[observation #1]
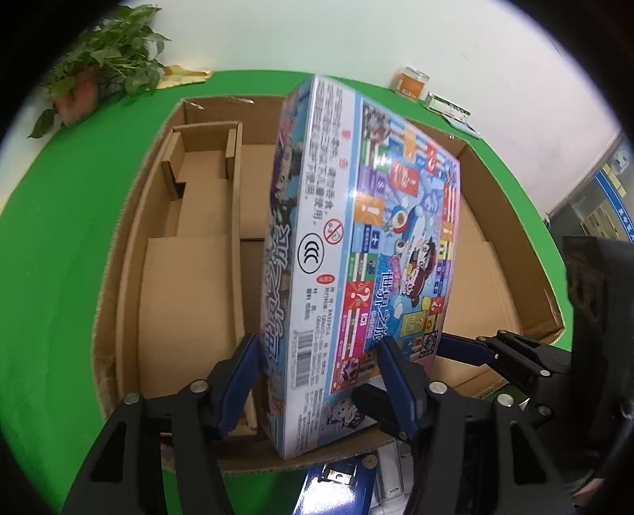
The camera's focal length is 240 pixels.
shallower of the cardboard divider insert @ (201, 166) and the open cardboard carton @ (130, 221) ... the open cardboard carton
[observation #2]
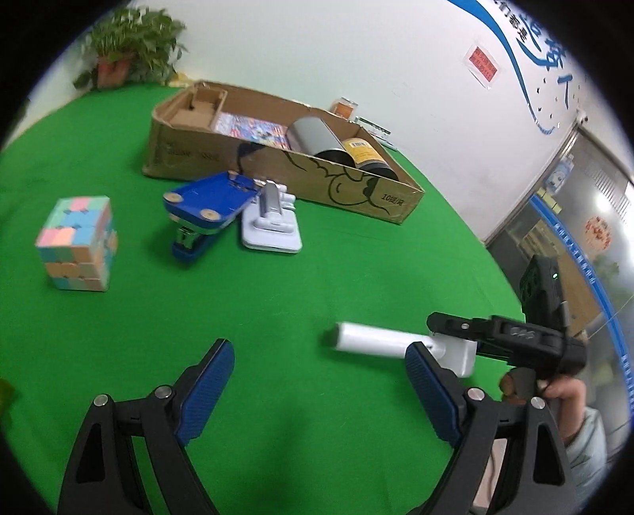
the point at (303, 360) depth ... 199 mm
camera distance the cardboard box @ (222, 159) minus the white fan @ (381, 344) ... 53 mm
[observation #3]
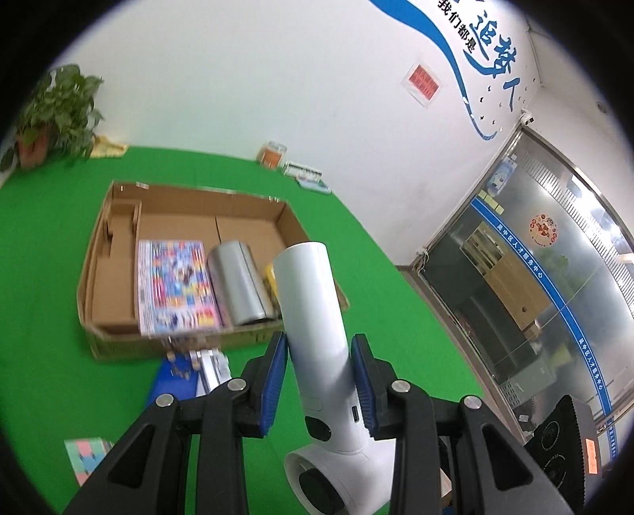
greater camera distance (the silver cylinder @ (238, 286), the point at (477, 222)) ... the point at (477, 222)
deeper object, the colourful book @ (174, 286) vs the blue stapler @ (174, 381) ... the colourful book
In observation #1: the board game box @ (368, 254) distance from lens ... 100 mm
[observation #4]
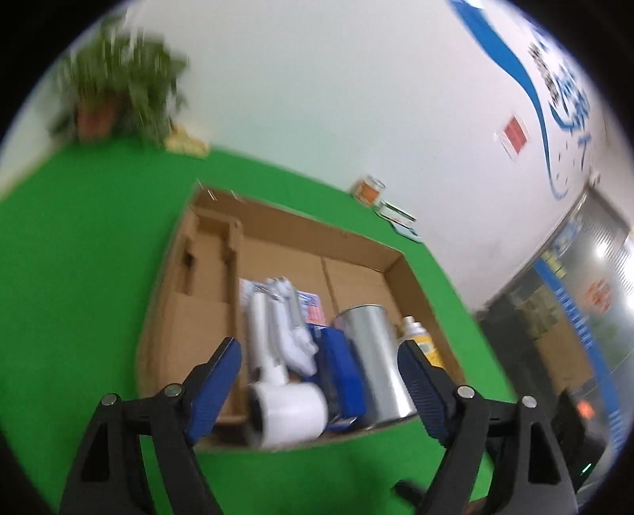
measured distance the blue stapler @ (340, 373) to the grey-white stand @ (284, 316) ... 79 mm
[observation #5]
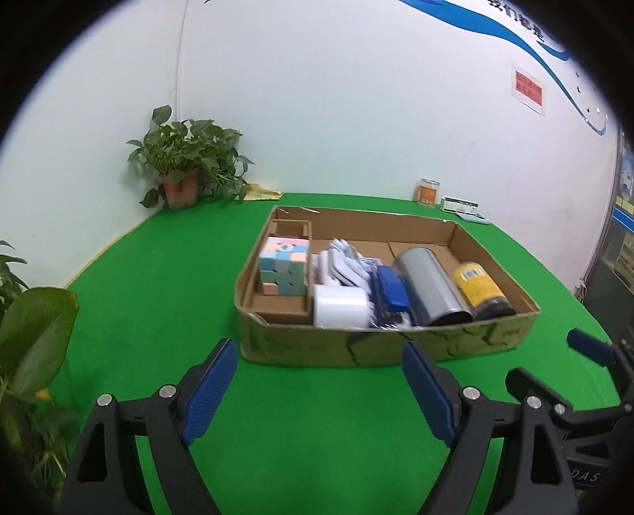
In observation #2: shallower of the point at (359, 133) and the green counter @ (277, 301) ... the green counter @ (277, 301)
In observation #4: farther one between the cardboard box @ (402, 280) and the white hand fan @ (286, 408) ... the cardboard box
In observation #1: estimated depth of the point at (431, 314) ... 134 mm
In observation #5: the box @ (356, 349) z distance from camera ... 268 mm
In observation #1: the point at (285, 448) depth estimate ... 94 mm
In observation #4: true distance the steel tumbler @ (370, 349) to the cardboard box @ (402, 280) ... 284 mm
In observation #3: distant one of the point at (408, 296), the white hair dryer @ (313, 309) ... the point at (408, 296)
